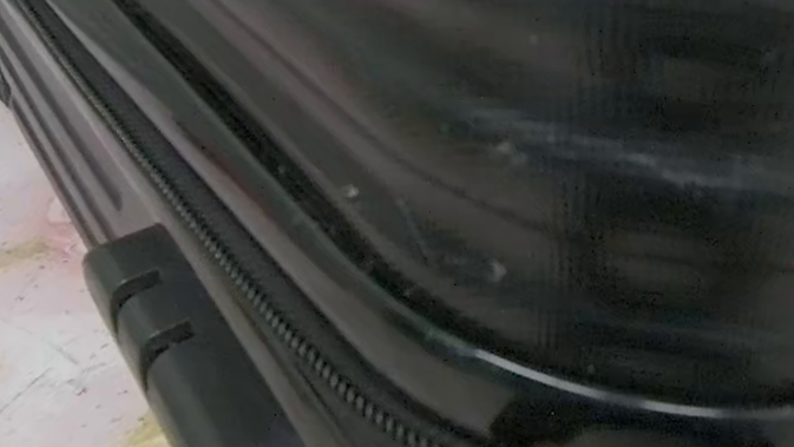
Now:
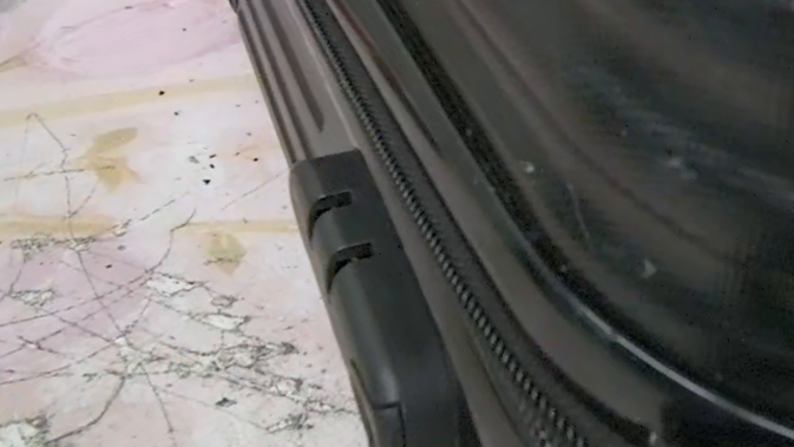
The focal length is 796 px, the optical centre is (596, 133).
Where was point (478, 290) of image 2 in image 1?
moved
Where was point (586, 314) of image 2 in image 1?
moved
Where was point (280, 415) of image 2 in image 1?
out of view
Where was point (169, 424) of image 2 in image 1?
out of view
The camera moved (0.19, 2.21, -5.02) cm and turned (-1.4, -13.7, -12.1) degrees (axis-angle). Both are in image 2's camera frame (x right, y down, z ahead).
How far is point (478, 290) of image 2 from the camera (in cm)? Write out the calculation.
Match in image 1: it moved, so can't triangulate
Depth ≈ 11.0 cm
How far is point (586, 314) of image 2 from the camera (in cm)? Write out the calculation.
Match in image 1: it moved, so can't triangulate
Depth ≈ 9.1 cm
